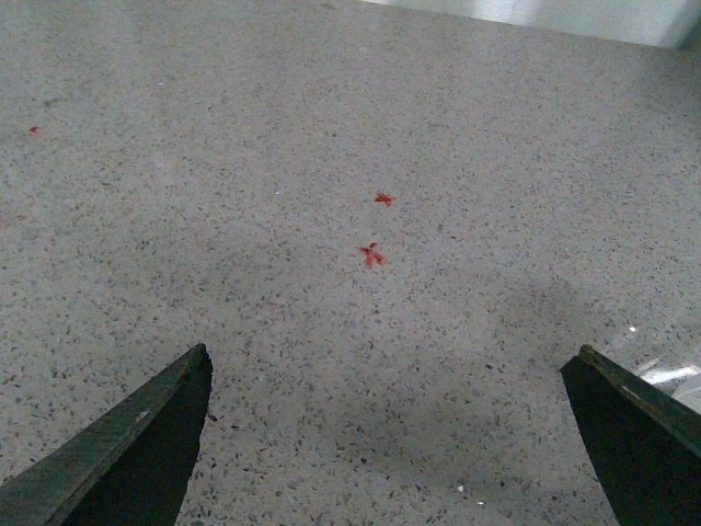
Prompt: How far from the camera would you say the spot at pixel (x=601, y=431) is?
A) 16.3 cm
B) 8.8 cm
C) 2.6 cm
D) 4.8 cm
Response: B)

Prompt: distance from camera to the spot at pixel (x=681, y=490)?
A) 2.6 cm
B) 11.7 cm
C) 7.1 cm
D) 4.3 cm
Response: C)

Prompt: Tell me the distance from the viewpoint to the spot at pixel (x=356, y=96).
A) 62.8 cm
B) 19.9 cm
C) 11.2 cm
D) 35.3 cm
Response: D)

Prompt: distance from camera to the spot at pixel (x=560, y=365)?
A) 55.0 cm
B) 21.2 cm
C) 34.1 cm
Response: B)

